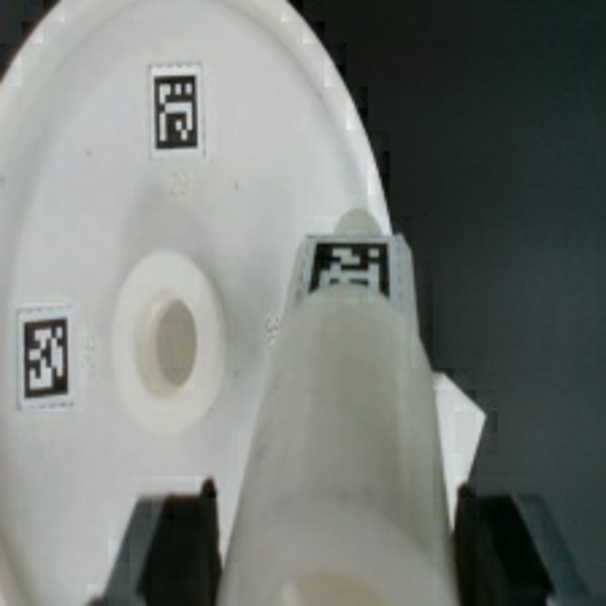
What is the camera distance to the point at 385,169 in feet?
0.695

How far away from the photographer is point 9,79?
19.7 cm

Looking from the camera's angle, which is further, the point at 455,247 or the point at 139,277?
the point at 455,247

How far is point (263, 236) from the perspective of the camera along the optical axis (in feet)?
0.675

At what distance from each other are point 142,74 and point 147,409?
92mm

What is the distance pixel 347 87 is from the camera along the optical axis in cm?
21.4

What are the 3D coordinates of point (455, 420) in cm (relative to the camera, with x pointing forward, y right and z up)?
(18.0, 6.2, -2.9)

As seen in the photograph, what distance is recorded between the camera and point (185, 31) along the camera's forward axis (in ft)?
0.688

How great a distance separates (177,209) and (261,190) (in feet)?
0.133

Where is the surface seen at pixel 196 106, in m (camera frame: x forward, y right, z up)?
(0.208, -0.054, 0.052)

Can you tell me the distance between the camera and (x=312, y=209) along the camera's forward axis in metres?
0.207

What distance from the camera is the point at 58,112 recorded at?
20.6 centimetres

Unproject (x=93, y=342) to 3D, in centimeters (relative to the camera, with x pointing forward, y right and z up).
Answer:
(20.1, -10.0, -1.2)

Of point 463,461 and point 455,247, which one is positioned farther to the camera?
point 455,247

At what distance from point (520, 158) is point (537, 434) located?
0.077 metres

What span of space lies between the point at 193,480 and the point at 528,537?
0.157 metres

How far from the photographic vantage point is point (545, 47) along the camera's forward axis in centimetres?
21.8

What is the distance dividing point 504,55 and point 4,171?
24.7 cm

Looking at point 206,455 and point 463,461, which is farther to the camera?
point 206,455

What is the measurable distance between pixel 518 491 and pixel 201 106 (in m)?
0.185

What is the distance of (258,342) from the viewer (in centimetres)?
20.3
